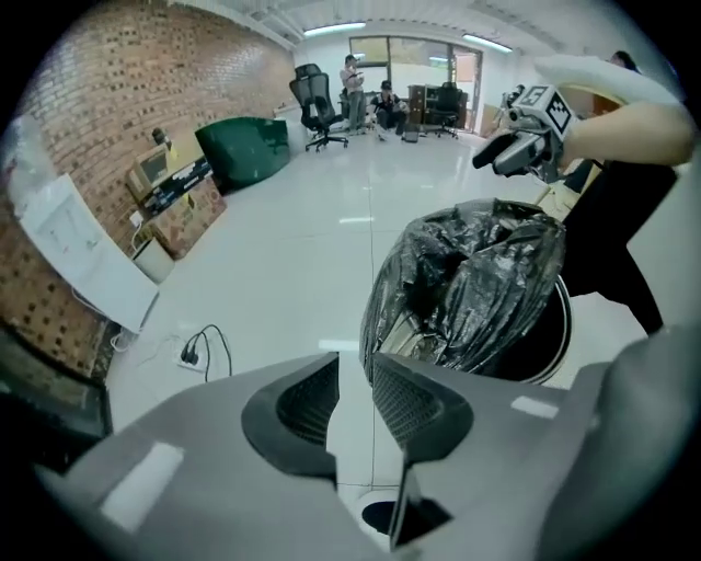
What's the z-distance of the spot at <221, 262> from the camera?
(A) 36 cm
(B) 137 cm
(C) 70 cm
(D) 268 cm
C
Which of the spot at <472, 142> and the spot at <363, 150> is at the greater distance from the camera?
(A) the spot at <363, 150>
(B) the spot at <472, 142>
B
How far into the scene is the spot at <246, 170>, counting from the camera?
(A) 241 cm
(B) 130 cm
B
